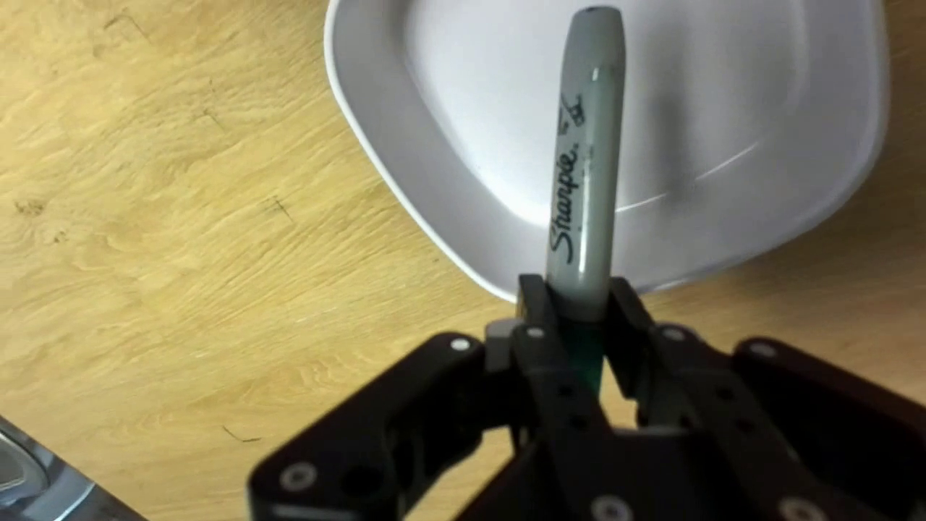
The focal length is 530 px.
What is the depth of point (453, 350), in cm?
11.7
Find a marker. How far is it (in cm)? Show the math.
Pixel: (587, 156)
Edge pixels: (554, 161), (617, 166)
Span in the image = sqrt((617 - 554)^2 + (166 - 161)^2) = 63 px
Physical span ≈ 1.8 cm
Distance from the camera = focal length * physical span / span in the image = 530 * 1.8 / 63 = 15.1 cm
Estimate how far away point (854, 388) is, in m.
0.108
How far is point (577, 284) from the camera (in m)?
0.152
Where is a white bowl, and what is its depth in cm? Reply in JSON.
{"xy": [757, 95], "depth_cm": 23.6}
